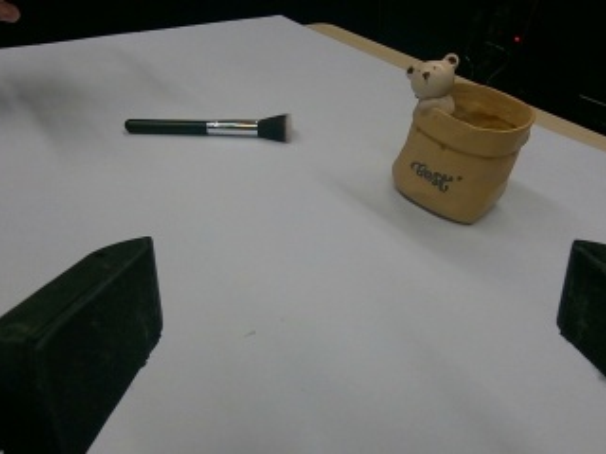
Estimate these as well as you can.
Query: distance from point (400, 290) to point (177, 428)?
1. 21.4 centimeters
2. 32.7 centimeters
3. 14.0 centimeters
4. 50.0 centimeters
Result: 3
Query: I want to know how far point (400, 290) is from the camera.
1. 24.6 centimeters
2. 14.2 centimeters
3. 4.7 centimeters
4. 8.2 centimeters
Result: 1
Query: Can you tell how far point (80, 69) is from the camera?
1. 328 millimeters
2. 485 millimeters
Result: 2
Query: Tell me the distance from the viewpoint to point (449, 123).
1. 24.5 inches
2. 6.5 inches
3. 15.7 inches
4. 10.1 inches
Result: 4
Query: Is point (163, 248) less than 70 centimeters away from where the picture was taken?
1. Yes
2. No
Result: 1
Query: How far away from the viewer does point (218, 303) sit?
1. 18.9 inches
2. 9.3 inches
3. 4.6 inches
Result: 2
